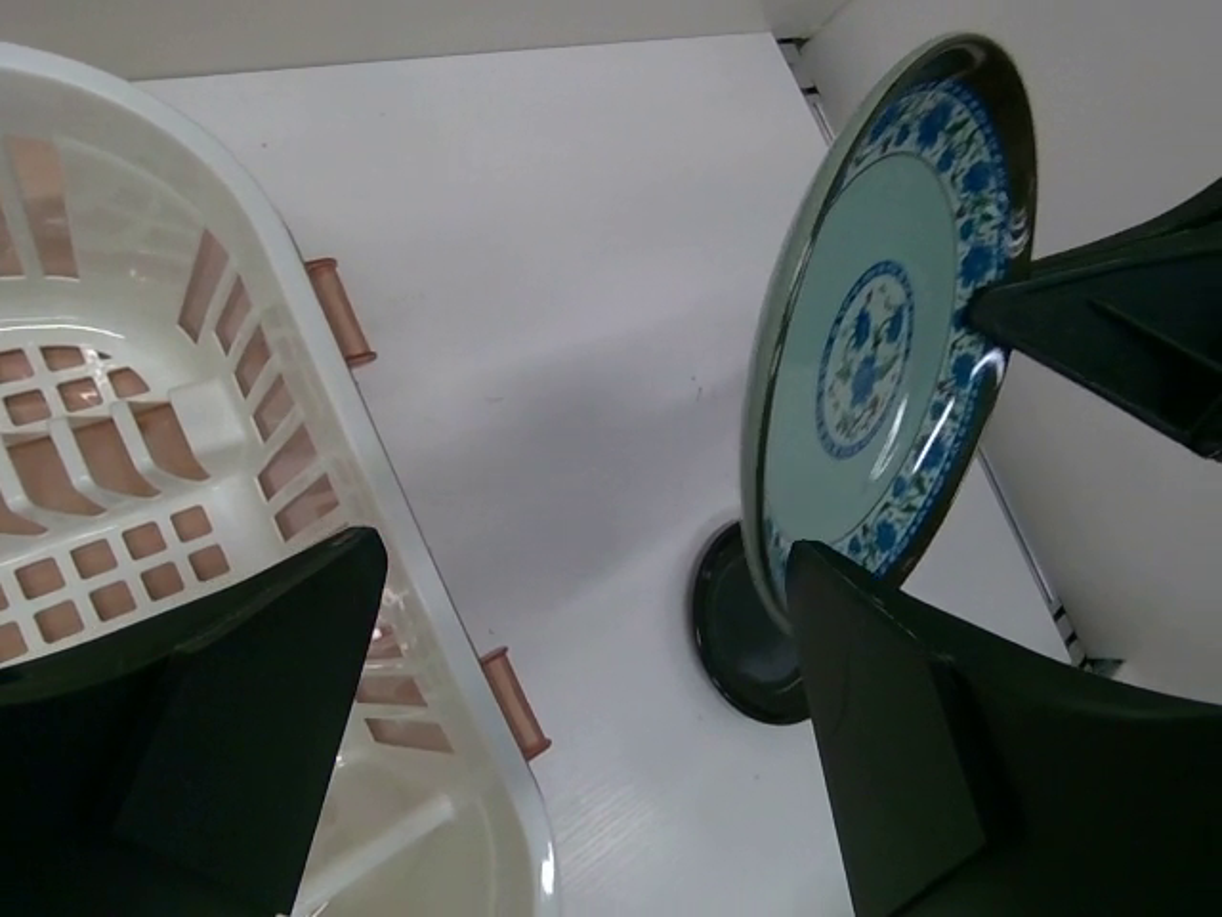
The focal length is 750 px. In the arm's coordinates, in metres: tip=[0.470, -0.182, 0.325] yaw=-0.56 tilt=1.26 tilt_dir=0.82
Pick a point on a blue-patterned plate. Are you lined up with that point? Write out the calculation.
Blue-patterned plate: pixel (871, 392)
Where the gripper would land if lowered straight down: (318, 654)
Error right in the picture ≈ 0.090 m
Error up in the picture ≈ 0.054 m
Picture right, in the arm's axes = (cos(yaw), sin(yaw)) = (cos(-0.56), sin(-0.56)) = (0.847, -0.531)
Picture up, in the arm's axes = (-sin(yaw), cos(yaw)) = (0.531, 0.847)
Move = error right · picture right + error up · picture up = 0.090 · (0.847, -0.531) + 0.054 · (0.531, 0.847) = (0.105, -0.002) m
Target = tip + move = (0.470, -0.182) + (0.105, -0.002) = (0.575, -0.184) m
Distance to move = √(0.105² + (-0.002)²) = 0.105 m
Lined up (within 0.02 m)? 0.105 ≥ 0.02, so no
